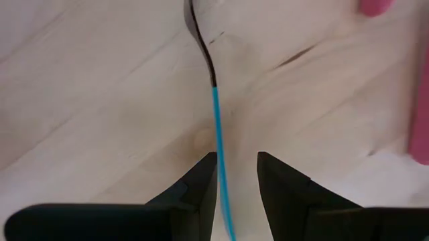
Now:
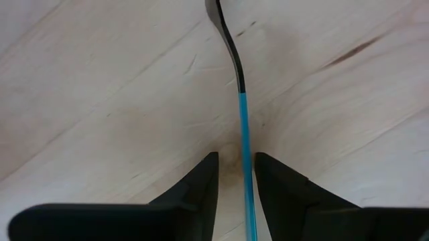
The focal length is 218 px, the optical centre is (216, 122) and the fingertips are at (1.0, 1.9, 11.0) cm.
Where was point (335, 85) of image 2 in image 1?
[285, 81]
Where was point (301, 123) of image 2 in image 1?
[261, 110]
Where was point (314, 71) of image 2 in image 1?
[268, 70]
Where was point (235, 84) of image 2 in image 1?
[209, 80]
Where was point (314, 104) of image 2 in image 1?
[270, 95]
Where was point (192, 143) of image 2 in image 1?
[175, 129]
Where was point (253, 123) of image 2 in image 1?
[223, 111]
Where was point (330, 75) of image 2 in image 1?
[280, 73]
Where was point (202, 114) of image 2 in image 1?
[183, 105]
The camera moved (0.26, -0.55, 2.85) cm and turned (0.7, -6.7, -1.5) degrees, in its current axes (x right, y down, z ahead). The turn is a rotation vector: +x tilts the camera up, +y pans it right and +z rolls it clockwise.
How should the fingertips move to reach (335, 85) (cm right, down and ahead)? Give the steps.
In image 1: (285, 81)
Lens distortion: small
Without the rotation = (285, 81) rotated by (-0.7, 6.7, 1.5) degrees = (315, 84)
Shift in x = 315 − 335 = -20 px
Pixels from centre = 315 − 216 = 99 px
Depth = (focal length × move right − pixels from centre × move ahead) ÷ shift = (218 × 0.26 − 99 × 2.85) ÷ (-20) = (56.68 − 282.15) ÷ (-20) = -225.47 ÷ (-20) = 11.3 cm
Right of the camera = (x − centre x) × depth ÷ focal length = (335 − 216) × 11.3 ÷ 218 = 6.2 cm
Down from the camera = (y − centre y) × depth ÷ focal length = (85 − 122) × 11.3 ÷ 218 = -1.9 cm
Offset = (right, down, depth) − fingertips = (6.2, -1.9, 11.3) − (1.0, 1.9, 11.0) = (5.2, -3.8, 0.3) cm
Would closing now pinch that exact spot? no
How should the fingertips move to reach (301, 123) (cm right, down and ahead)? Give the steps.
In image 1: (261, 110)
Lens distortion: small, but there's too little parallax to triangulate reliably
Estimated depth ≈ 11.0 cm
Right of the camera = (x − centre x) × depth ÷ focal length = (301 − 216) × 11.0 ÷ 218 = 4.3 cm
Down from the camera = (y − centre y) × depth ÷ focal length = (123 − 122) × 11.0 ÷ 218 = 0.1 cm
Offset = (right, down, depth) − fingertips = (4.3, 0.1, 11.0) − (1.0, 1.9, 11.0) = (3.3, -1.8, 0.0) cm
Would closing now pinch that exact spot? maybe
